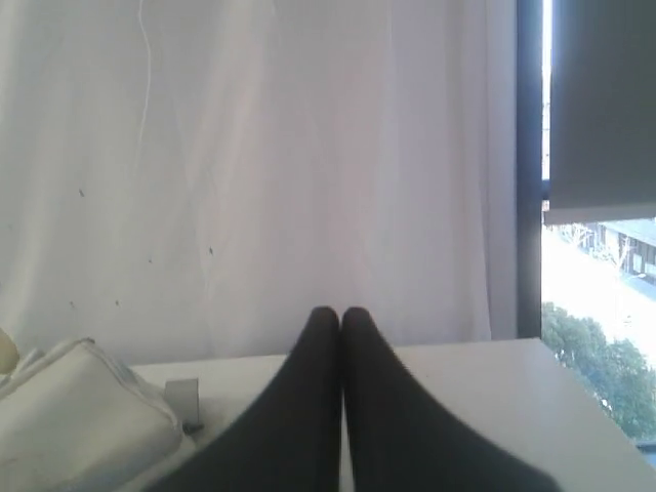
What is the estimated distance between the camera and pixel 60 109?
745mm

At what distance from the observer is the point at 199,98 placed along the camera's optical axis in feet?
2.456

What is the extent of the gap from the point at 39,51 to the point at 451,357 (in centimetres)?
74.5

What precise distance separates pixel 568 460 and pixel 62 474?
470 mm

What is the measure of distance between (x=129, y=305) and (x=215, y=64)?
0.398 m

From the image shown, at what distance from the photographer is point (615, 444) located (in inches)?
21.39

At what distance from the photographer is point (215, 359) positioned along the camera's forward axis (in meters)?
0.820

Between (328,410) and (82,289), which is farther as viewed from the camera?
(82,289)

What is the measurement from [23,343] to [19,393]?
41.5 cm

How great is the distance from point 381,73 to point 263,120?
7.44 inches

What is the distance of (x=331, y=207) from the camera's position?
78.7cm

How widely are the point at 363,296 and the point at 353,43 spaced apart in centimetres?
39.0

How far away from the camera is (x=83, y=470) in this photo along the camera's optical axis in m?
0.369

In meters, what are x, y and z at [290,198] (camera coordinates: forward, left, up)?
(0.782, 0.056, 0.039)

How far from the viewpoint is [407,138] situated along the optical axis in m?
0.772

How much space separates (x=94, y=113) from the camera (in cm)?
74.8

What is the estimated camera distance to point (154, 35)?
0.725m

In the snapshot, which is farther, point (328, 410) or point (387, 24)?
point (387, 24)

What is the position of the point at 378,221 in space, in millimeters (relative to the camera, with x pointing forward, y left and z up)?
(795, -82, 2)

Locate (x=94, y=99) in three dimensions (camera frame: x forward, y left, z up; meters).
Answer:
(0.744, 0.338, 0.180)
